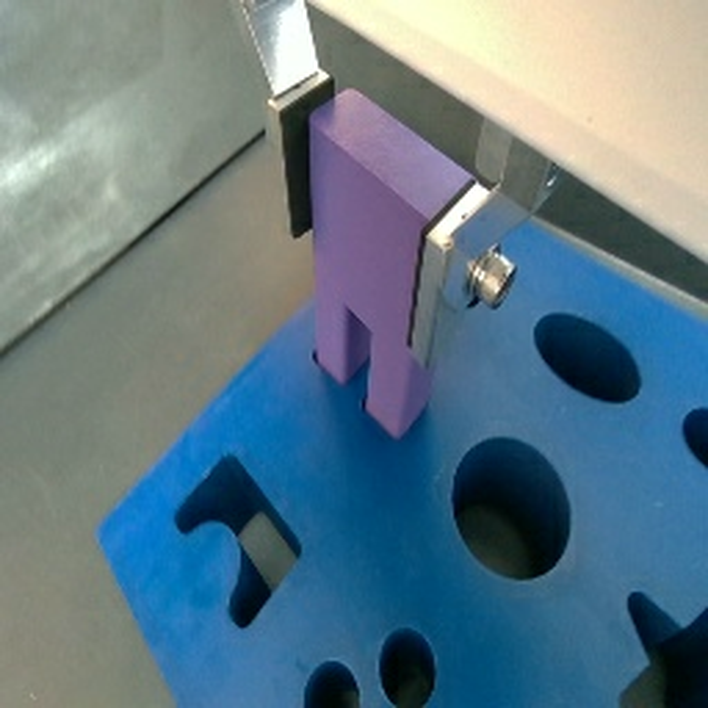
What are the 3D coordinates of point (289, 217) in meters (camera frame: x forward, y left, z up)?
(0.148, 0.020, 0.035)

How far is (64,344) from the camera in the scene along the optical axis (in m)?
0.299

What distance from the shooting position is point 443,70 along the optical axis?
0.264ft

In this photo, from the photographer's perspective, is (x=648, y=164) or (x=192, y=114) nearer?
(x=648, y=164)

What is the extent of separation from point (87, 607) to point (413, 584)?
0.168 m

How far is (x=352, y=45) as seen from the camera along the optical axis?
14.48 inches

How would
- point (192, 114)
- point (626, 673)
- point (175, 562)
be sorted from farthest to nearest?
1. point (192, 114)
2. point (175, 562)
3. point (626, 673)

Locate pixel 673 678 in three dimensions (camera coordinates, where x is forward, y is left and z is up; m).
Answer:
(0.168, -0.128, -0.096)

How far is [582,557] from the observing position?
15.1 centimetres

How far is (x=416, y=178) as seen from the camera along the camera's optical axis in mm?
117

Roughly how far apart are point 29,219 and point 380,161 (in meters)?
0.303

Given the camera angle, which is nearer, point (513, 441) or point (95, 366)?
point (513, 441)

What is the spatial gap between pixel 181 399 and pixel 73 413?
0.071 m

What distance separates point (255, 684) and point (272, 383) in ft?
0.307

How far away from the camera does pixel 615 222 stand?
0.273 m

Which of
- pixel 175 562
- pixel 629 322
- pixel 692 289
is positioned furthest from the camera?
pixel 692 289

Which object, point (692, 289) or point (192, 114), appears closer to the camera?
point (692, 289)

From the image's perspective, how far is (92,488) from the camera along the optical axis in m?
0.244

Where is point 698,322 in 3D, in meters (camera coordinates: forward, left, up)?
(0.191, -0.157, 0.011)

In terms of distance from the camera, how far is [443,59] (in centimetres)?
7.9

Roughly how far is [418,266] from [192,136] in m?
0.306

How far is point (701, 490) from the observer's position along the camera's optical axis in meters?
0.157

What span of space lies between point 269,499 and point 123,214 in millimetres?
247
